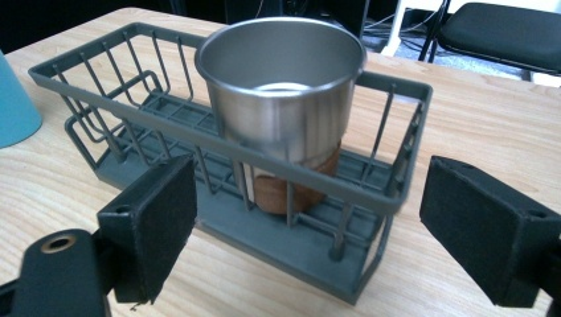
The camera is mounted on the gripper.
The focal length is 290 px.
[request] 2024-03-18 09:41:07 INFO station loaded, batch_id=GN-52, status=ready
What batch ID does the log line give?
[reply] GN-52
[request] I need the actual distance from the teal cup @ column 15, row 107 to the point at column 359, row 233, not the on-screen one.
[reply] 33.4 centimeters
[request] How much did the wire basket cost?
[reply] Can't tell from the photo.
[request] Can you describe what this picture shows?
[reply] A dark grey wire basket holding a shiny metal cup sits on a light wooden table, with black gripper fingers on either side and a black chair in the background.
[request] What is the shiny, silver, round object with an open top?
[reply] It is a metal cup.
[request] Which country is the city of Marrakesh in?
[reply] Marrakesh is in Morocco.
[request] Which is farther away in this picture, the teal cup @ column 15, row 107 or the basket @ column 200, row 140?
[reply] The teal cup
